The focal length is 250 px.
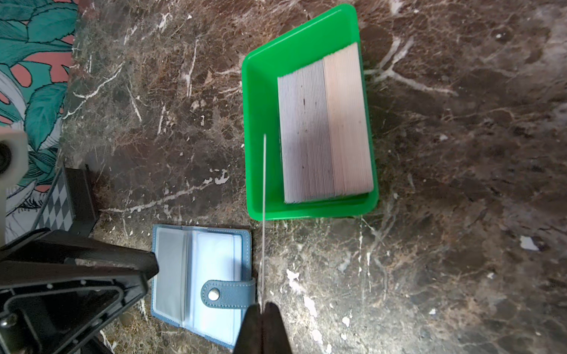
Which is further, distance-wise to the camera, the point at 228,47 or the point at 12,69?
the point at 12,69

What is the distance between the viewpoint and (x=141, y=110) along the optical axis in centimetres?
36.8

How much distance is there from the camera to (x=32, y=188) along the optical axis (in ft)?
1.795

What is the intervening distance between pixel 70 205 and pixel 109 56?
0.268 metres

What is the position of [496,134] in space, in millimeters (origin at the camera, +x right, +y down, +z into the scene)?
(123, -23, 158)

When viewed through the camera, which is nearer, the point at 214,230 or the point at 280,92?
the point at 280,92

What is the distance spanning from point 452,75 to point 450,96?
0.013 meters

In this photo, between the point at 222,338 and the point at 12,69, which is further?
the point at 12,69

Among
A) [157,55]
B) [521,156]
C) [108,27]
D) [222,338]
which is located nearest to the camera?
[521,156]

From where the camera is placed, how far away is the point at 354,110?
15.2cm

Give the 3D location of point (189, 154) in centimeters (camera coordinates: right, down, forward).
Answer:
(-11.7, -2.5, 29.9)

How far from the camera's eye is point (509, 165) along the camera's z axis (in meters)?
0.154

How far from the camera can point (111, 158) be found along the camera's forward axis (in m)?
0.404

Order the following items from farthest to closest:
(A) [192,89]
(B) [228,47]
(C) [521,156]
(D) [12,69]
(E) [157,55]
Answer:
(D) [12,69]
(E) [157,55]
(A) [192,89]
(B) [228,47]
(C) [521,156]

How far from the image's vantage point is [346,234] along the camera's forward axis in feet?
0.643

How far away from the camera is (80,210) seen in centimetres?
39.1

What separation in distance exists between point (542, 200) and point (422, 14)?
13.0cm

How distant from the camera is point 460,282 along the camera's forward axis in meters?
0.160

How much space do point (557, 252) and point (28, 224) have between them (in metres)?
0.856

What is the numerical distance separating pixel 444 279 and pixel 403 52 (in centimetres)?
14.5

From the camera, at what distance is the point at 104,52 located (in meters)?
0.462

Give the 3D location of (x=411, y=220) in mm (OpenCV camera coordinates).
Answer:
(84, 27, 175)

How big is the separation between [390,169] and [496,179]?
0.181 ft
